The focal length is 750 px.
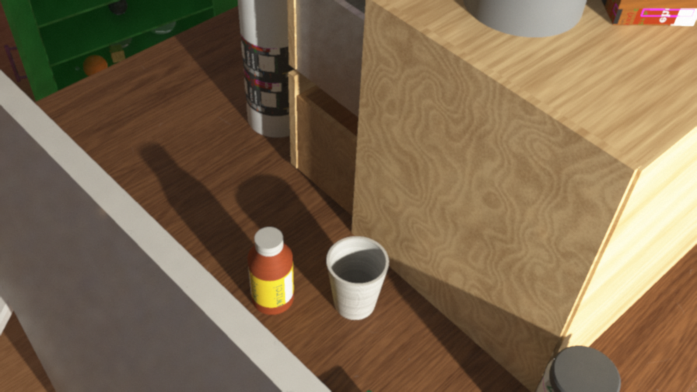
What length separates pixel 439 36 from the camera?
66.6 cm

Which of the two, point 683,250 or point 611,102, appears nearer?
point 611,102

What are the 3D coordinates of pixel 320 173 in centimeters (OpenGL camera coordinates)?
(-3.7, 2.9, -97.8)

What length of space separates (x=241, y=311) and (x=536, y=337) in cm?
40.1

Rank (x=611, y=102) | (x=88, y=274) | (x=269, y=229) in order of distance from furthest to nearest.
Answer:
(x=269, y=229) → (x=88, y=274) → (x=611, y=102)

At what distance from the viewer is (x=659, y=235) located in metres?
0.758

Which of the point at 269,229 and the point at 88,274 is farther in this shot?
the point at 269,229

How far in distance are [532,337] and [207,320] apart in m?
0.414

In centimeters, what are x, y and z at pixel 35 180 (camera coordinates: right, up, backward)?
(-26.1, 1.3, -62.7)

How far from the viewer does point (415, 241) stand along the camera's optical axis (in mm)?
849

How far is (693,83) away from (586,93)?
0.316 ft

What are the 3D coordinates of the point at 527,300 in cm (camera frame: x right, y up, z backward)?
(17.6, -10.3, -74.2)

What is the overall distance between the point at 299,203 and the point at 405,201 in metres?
0.209

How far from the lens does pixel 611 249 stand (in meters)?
0.645

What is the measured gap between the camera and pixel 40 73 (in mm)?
2152

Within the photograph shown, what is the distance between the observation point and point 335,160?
3.050 feet

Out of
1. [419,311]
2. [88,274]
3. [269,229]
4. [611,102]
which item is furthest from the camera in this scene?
[419,311]

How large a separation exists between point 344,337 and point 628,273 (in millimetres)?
314

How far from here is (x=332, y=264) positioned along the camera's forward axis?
0.846m

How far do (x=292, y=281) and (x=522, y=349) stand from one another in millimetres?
263

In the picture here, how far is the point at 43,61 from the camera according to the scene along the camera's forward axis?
2233mm

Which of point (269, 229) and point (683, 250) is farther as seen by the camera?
point (683, 250)

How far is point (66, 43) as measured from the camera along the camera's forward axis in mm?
2415
